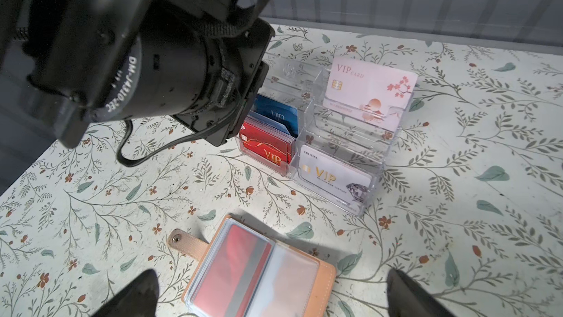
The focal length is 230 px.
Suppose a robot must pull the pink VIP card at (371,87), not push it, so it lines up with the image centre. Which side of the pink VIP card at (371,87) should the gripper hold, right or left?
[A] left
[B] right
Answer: [A] left
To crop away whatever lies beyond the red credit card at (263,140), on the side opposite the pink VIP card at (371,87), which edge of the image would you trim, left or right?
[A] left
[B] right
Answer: [A] left
